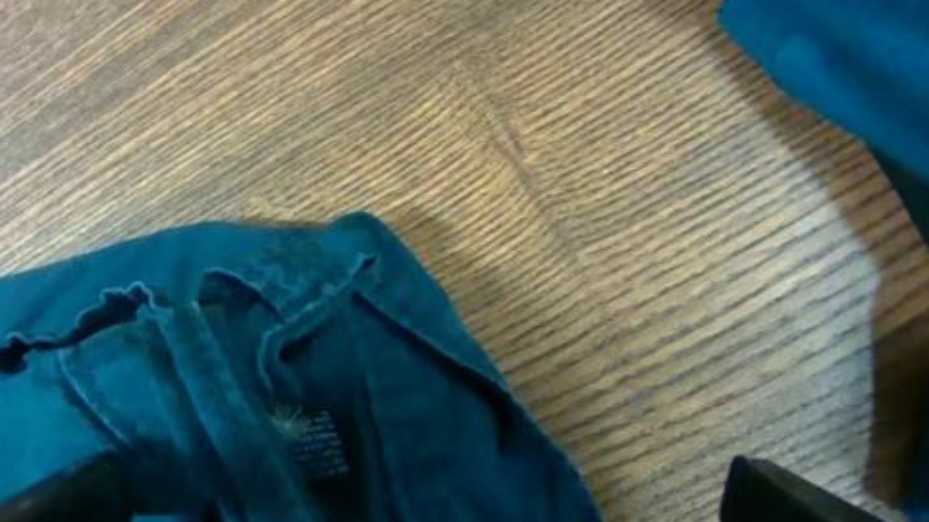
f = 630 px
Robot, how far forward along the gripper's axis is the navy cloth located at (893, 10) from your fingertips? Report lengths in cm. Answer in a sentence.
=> Along the tool axis, the navy cloth located at (893, 10) sits beyond the tool tip by 4.4 cm.
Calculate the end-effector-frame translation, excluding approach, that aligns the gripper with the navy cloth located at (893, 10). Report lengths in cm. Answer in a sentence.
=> The end effector points straight at the navy cloth located at (893, 10) after shifting 7.9 cm to the right and 6.5 cm up.
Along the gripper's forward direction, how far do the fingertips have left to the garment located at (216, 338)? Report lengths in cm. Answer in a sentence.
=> The forward distance from the fingertips along the gripper's axis to the garment located at (216, 338) is 1.4 cm.
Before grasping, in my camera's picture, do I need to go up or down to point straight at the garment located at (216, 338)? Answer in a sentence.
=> For the jaws to point directly at the garment located at (216, 338), the camera frame direction is up.
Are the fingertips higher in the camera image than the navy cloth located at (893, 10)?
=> No.
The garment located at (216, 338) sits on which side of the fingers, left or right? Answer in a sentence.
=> Aligning the TCP with the garment located at (216, 338) requires a shift to the left.
